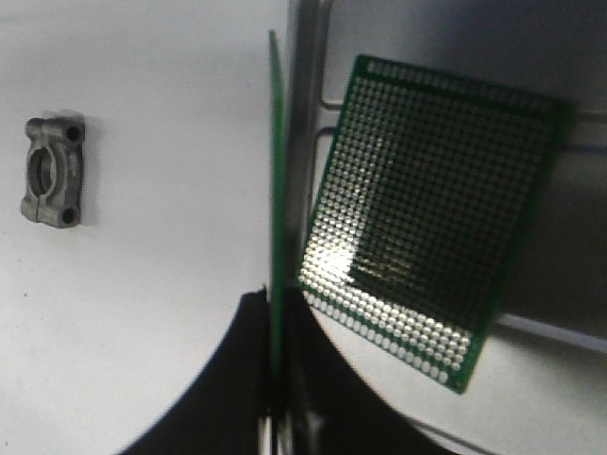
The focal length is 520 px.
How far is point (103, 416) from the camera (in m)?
0.26
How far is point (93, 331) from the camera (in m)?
0.26
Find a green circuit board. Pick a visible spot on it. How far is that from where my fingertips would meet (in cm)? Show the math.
Where the fingertips would meet: at (277, 331), depth ≈ 11.7 cm
Green circuit board: at (440, 163), depth ≈ 14.1 cm
Ahead = object depth − fingertip depth = 14.1 − 11.7 = 2.4 cm
Right of the fingertips ≈ 4.4 cm
Down from the fingertips ≈ -3.8 cm
Straight-line distance = √(ahead² + right² + down²) = √(2.4² + 4.4² + (-3.8)²) = 6.3 cm
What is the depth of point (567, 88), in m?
0.12
